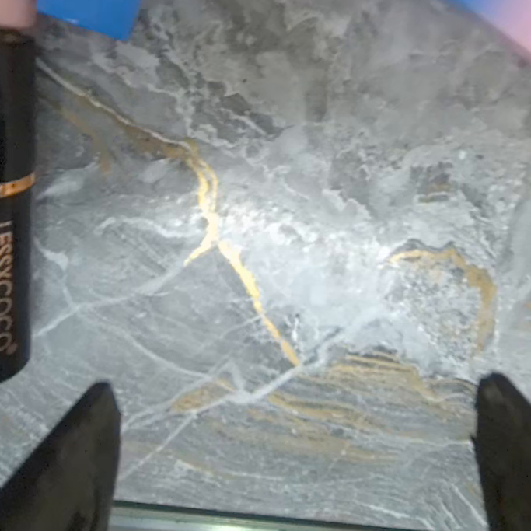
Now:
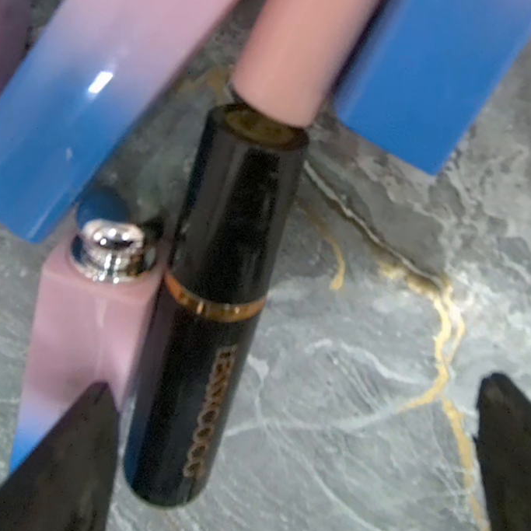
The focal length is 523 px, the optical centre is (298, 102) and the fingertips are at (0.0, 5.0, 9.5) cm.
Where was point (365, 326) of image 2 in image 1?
[138, 198]
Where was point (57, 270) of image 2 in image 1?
out of view
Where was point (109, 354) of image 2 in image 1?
out of view
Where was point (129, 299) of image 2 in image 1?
out of view
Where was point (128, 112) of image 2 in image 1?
out of view
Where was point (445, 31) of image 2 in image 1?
out of view
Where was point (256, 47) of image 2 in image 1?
out of view
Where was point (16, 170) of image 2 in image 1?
out of view
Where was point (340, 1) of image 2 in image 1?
out of view
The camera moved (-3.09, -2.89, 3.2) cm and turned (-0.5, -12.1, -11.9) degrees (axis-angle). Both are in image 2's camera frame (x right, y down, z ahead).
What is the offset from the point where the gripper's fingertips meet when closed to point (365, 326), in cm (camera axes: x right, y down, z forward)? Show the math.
Same point in image 1: (138, 198)
Lens distortion: small
Corrected for the turn = (138, 198) rotated by (0.5, 12.1, 11.9) degrees = (238, 167)
Parallax in y = 167 - 326 = -159 px
Pixels from centre = 167 - 102 = 65 px
Depth = (focal length * move down - pixels from centre * move ahead) / parallax = (523 * (-2.89) - 65 * 3.2) / (-159) = (-1511.47 - 208) / (-159) = -1719.47 / (-159) = 10.8 cm
Right of the camera: about 1.4 cm
Down from the camera: about 4.3 cm
Offset = (right, down, depth) - fingertips = (1.4, 4.3, 10.8) - (0.0, 5.0, 9.5) = (1.4, -0.7, 1.3) cm
Between the fingers? maybe
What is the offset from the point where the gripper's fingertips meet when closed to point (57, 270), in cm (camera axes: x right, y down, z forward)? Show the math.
Same point in image 1: out of view, so can't triangulate
Estimated depth: about 9.2 cm
Right of the camera: about -4.2 cm
Down from the camera: about 2.8 cm
Offset = (right, down, depth) - fingertips = (-4.2, 2.8, 9.2) - (0.0, 5.0, 9.5) = (-4.2, -2.2, -0.3) cm
Between the fingers? no
